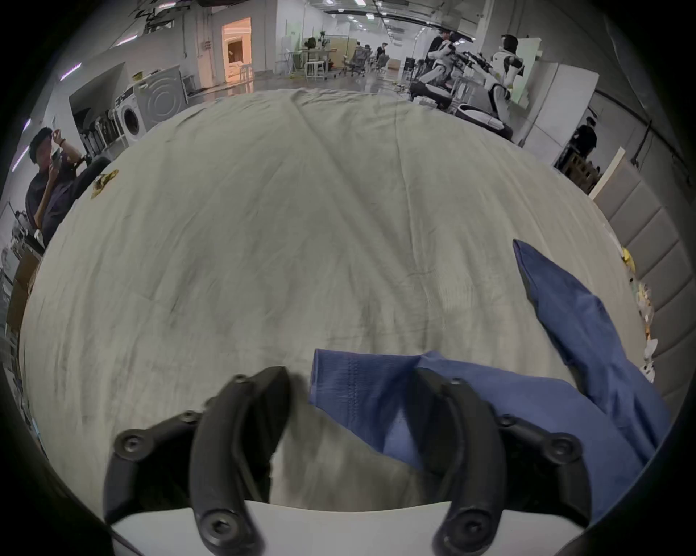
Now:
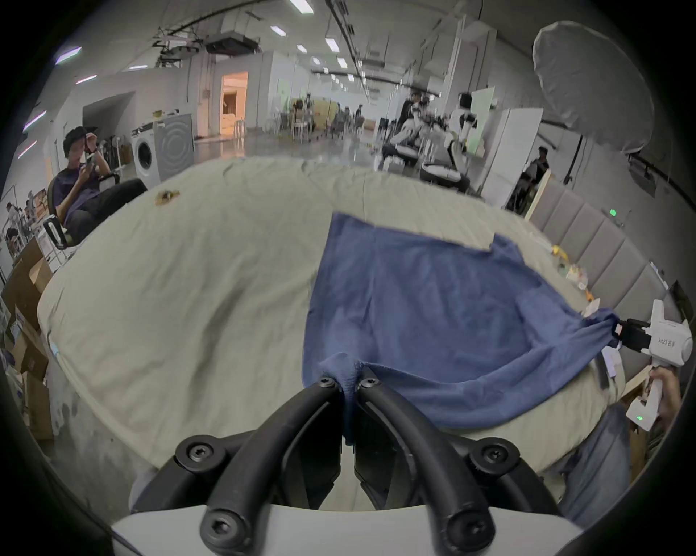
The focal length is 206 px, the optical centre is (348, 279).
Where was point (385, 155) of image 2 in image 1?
[413, 95]
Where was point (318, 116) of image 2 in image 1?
[334, 53]
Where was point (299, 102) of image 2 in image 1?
[312, 41]
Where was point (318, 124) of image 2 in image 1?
[335, 62]
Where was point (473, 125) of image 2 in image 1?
[519, 71]
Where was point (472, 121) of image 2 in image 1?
[518, 66]
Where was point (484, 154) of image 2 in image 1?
[527, 105]
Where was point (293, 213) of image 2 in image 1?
[236, 185]
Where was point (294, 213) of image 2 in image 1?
[239, 186]
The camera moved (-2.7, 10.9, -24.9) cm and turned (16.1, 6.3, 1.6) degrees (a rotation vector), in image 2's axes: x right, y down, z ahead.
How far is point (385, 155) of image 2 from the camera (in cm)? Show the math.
Same point in image 1: (413, 95)
Lens distortion: too large to triangulate
Depth by eye ~ 329.2 cm
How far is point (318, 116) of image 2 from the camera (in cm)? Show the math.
Same point in image 1: (334, 53)
Lens distortion: too large to triangulate
Depth by eye ~ 485.4 cm
